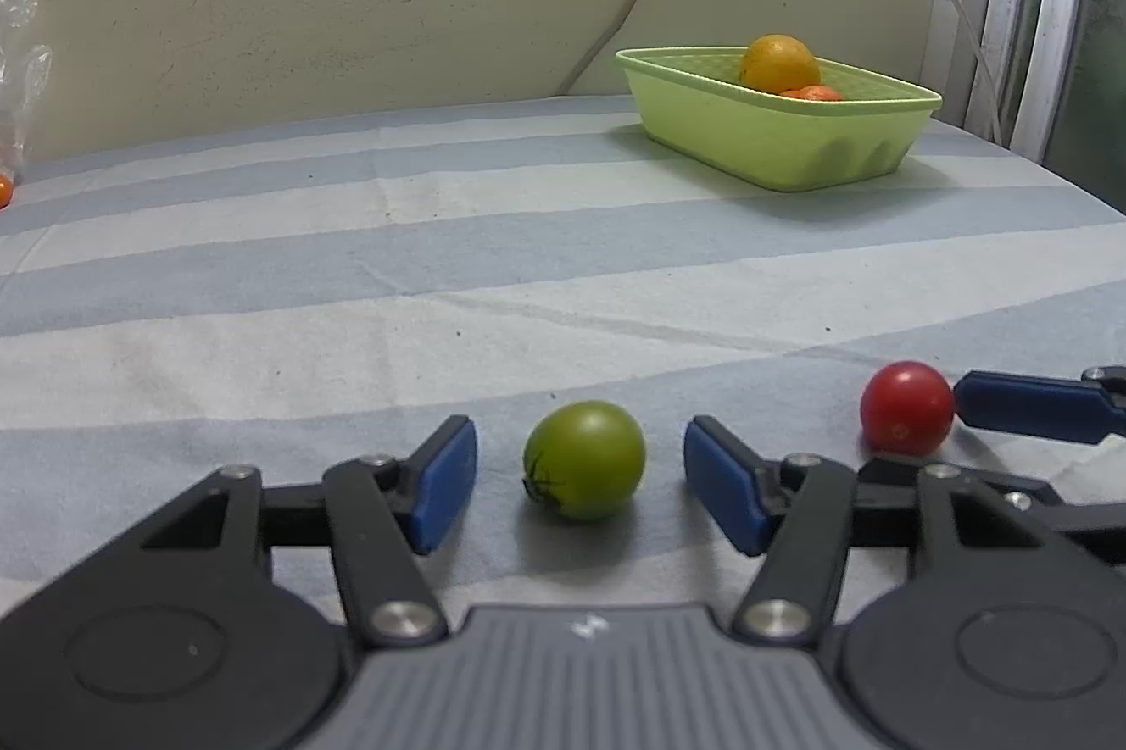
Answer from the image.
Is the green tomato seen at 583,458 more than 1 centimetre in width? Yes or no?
Yes

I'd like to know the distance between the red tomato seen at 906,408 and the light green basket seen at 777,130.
Somewhere around 17.9 centimetres.

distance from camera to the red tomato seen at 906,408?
Maybe 15.8 centimetres.

